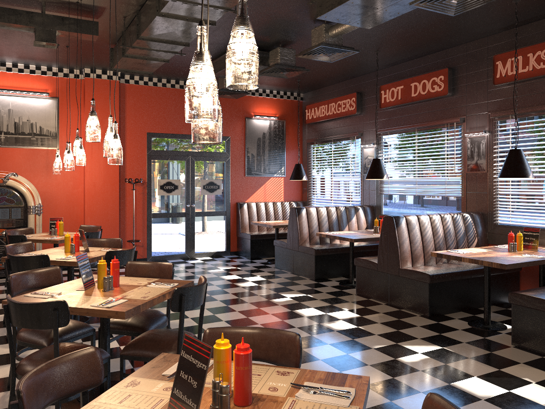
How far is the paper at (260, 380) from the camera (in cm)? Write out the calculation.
Edges: (209, 371), (292, 382)
Physical span ~ 34.3 cm
Span in pixels = sqrt((292 - 209)**2 + (382 - 371)**2) = 84 px
Focal length ~ 470 px
Distance = focal length * physical span / span in pixels = 470 * 34.3 / 84 = 191.9 cm
